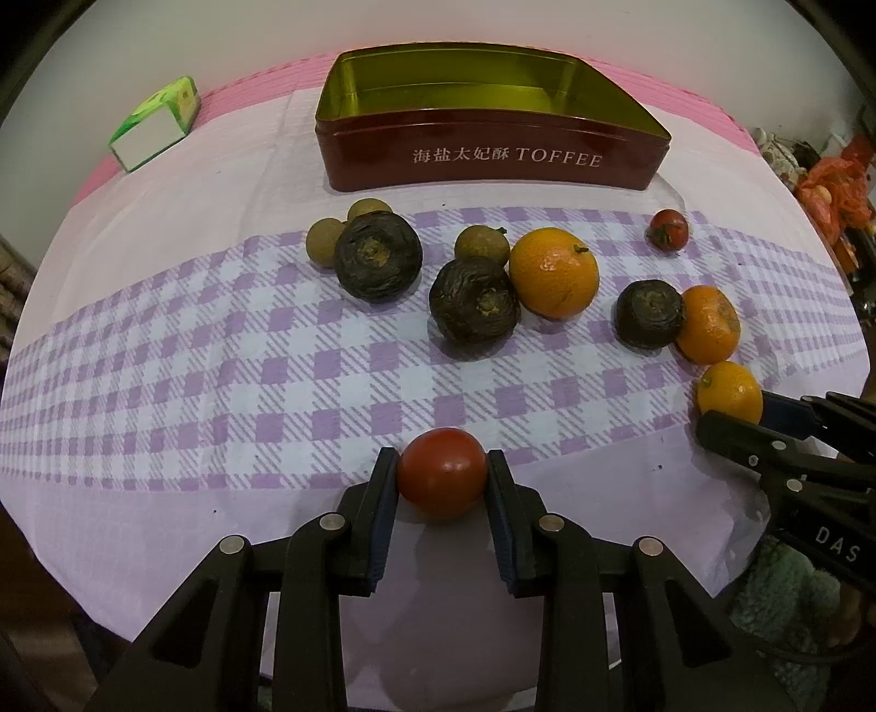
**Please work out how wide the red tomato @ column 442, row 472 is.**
2.9 centimetres

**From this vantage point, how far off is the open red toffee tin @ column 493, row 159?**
17.1 centimetres

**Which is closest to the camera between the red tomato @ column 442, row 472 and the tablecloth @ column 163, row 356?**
the red tomato

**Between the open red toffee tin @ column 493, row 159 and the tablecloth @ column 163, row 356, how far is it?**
22.1 centimetres

